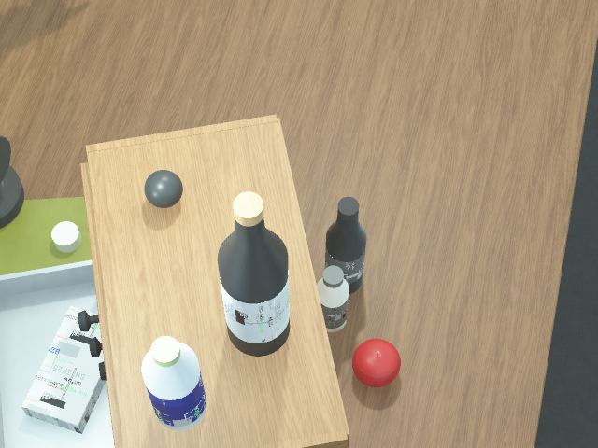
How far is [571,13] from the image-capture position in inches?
82.23

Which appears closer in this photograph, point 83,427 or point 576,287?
point 83,427

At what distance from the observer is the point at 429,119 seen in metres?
1.980

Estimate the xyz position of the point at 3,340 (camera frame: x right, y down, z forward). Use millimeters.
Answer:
(-450, 177, 1773)

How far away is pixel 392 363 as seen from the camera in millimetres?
1705

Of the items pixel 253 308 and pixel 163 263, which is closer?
pixel 253 308

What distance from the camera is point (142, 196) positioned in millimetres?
1502

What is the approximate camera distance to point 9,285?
5.833 feet

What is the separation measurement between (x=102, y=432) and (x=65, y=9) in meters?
0.807

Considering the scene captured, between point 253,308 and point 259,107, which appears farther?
point 259,107

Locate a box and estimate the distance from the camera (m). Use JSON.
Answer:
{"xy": [67, 377], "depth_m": 1.704}

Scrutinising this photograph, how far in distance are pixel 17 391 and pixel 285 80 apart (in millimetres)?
698

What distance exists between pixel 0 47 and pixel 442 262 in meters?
0.868

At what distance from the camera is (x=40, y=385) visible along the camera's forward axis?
1.698 metres

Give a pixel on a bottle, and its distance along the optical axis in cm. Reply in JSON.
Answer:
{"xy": [334, 298], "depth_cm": 169.2}

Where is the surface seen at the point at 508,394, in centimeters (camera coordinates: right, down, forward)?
(31.4, 25.5, 174.3)

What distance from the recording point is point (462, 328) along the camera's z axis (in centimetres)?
179.5

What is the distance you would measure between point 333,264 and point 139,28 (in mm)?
625

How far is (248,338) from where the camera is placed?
1.349 metres
